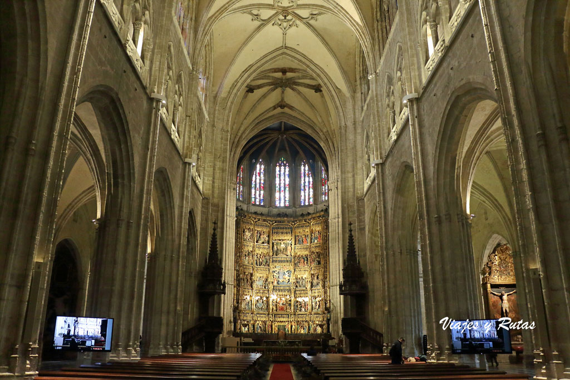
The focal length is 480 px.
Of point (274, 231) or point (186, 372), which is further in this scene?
point (274, 231)

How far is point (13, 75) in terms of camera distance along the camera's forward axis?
27.6 feet

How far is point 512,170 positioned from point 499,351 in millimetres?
4000

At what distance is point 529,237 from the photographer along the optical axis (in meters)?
8.31

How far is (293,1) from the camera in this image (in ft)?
80.4

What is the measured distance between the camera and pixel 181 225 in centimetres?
1948

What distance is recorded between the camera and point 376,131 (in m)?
20.9

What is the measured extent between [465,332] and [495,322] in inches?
32.8

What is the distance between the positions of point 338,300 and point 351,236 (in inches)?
337

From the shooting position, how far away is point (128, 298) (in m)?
13.2

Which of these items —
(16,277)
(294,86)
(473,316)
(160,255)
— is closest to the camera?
(16,277)

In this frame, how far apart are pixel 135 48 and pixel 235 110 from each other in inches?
705

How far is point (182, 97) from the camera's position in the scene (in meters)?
20.1

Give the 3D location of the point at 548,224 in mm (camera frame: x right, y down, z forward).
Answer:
(4395, 576, 8016)

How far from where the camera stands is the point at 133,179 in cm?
1385

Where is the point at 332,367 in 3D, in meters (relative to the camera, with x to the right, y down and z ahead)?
(0.90, 3.39, 9.19)

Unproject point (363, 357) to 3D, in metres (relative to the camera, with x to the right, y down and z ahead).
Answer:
(2.54, 5.41, 15.52)

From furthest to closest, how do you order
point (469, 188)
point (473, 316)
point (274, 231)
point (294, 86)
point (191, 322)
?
point (274, 231) > point (294, 86) > point (191, 322) > point (469, 188) > point (473, 316)

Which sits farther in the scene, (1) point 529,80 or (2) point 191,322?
(2) point 191,322

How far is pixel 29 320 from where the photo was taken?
7.92 meters

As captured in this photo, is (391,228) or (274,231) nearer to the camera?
(391,228)

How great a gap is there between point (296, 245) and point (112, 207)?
2652 centimetres

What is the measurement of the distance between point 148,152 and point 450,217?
9.00 meters
